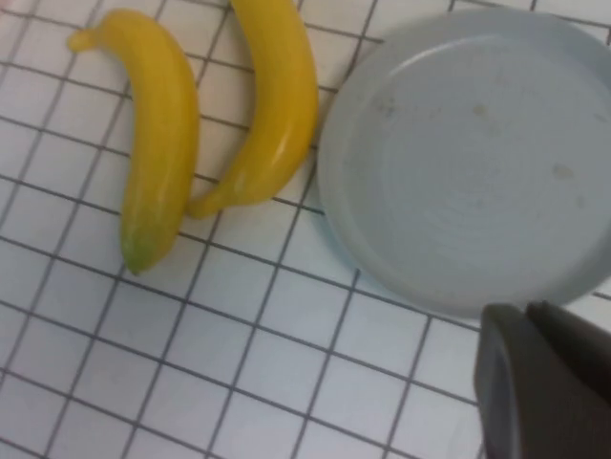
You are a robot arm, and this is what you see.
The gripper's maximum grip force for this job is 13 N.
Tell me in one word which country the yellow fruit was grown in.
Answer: Unknown
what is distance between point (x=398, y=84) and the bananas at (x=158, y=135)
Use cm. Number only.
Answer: 15
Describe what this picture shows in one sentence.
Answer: Two yellow bananas lie beside an empty round grey plate on a white surface with a dark grid pattern, with a dark object at the lower right edge.
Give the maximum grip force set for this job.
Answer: 13 N
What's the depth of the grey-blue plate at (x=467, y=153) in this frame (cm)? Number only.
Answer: 35
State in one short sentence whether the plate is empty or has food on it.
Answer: The plate is empty.
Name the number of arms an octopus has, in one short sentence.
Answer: An octopus has eight arms.
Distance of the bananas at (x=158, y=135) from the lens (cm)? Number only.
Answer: 34
